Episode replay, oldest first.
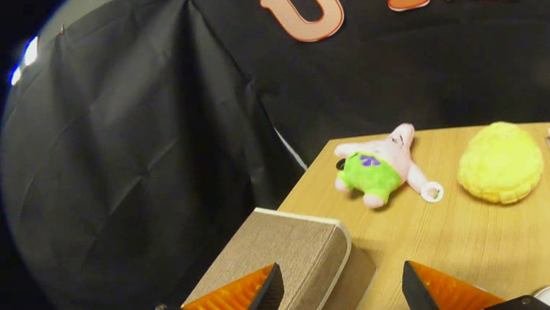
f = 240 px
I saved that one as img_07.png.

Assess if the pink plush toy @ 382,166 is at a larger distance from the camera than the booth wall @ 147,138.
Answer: no
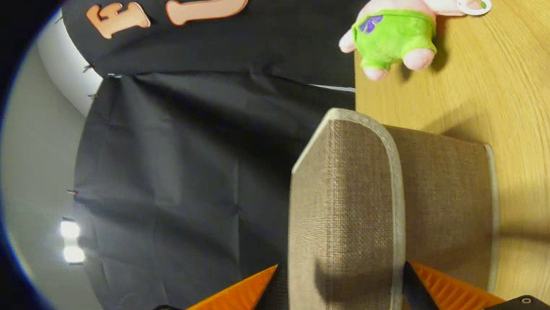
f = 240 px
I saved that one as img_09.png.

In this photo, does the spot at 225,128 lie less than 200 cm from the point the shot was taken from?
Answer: yes
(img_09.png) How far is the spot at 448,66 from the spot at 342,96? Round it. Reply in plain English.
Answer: It comes to 84 cm.
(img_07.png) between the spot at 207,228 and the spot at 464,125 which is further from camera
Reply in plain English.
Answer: The spot at 207,228 is farther.
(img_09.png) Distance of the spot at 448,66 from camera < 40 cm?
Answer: yes
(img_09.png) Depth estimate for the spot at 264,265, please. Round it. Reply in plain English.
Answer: It's roughly 82 cm from the lens.
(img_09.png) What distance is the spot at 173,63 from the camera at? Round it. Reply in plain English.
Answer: It's 99 cm away.
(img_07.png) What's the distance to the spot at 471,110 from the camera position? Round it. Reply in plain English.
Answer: That's 55 cm.
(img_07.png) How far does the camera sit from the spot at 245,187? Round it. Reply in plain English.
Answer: The spot at 245,187 sits about 112 cm away.
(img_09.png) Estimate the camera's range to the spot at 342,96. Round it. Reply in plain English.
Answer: About 107 cm.
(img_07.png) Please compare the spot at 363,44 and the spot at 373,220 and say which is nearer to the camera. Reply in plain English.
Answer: I'd say the spot at 373,220.
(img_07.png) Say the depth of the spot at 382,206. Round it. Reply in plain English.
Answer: Maybe 47 cm.
